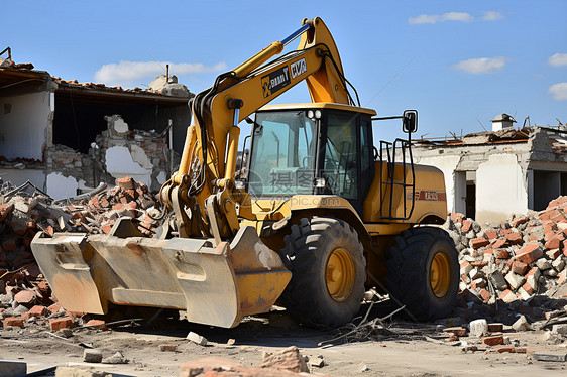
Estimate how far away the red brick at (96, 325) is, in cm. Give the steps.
Opposite edges: (84, 324), (108, 328)
Actual span: about 29.9 cm
Apparent span = sqrt((108 - 84)^2 + (328 - 324)^2) = 24 px
Focal length: about 720 px
Depth = focal length * actual span / apparent span = 720 * 29.9 / 24 = 897.0 cm
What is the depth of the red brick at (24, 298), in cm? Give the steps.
Opposite edges: (14, 297), (36, 298)
Actual span: about 30.5 cm
Apparent span = sqrt((36 - 14)^2 + (298 - 297)^2) = 22 px
Depth = focal length * actual span / apparent span = 720 * 30.5 / 22 = 998.2 cm
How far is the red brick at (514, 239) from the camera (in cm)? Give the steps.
Opposite edges: (506, 238), (522, 238)
Actual span: about 32.4 cm
Apparent span = 522 - 506 = 16 px
Depth = focal length * actual span / apparent span = 720 * 32.4 / 16 = 1458.0 cm
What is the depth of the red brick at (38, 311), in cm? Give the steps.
Opposite edges: (28, 311), (48, 312)
Actual span: about 25.6 cm
Apparent span = sqrt((48 - 28)^2 + (312 - 311)^2) = 20 px
Depth = focal length * actual span / apparent span = 720 * 25.6 / 20 = 921.6 cm
